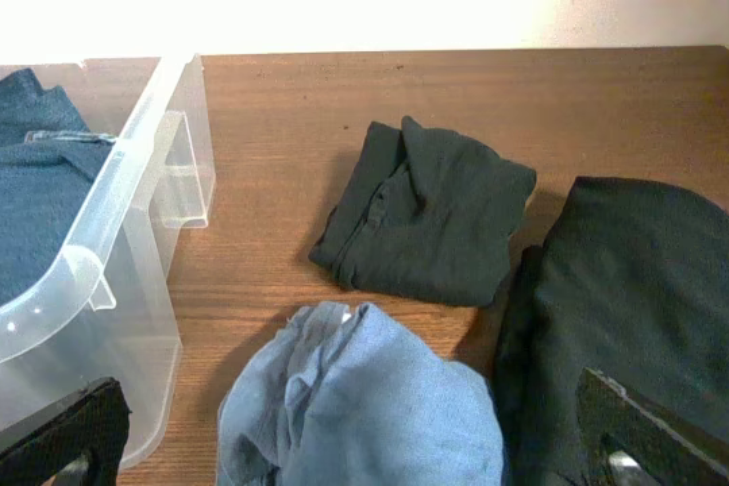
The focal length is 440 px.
The black garment at x=425, y=216 within 29 cm of the fingers' ends? (yes/no) Yes.
Does the TCP fall short of the light blue cloth at x=351, y=411 after 10 cm along its heading? (yes/no) No.
Estimate how far the light blue cloth at x=351, y=411 sits to the left or right of the gripper tips. Right 0.7 cm.
